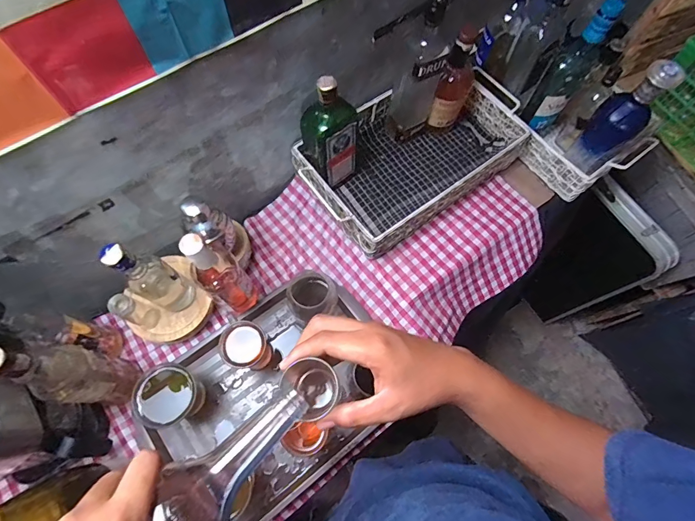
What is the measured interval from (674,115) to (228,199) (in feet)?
3.276

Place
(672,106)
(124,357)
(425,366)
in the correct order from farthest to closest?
(672,106)
(124,357)
(425,366)

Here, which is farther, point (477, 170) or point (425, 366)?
point (477, 170)

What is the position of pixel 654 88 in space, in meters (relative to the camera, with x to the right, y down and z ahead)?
(0.463, -0.259, 0.579)

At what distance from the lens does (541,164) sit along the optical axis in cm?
78.1

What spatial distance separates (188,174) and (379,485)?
51.9 centimetres

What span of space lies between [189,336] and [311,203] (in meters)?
0.342

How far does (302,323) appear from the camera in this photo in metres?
0.712

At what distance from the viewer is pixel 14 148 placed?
1.384 feet

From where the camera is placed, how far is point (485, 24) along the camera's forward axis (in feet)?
2.428

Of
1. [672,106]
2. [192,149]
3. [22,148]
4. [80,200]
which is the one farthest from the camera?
[672,106]

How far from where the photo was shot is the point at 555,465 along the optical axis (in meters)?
0.346

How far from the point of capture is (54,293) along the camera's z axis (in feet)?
1.979

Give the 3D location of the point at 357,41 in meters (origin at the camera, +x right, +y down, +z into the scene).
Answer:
(0.017, -0.354, 0.621)

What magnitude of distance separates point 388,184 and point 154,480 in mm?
657

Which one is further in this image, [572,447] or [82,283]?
[82,283]

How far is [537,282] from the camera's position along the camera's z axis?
134.2 cm

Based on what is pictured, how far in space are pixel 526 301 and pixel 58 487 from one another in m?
1.386

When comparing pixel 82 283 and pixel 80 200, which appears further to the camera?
pixel 82 283

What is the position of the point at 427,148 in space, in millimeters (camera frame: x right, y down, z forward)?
(173, -241, 826)

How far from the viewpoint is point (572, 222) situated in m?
1.078

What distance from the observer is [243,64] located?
0.521 meters

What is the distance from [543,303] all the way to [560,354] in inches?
7.67
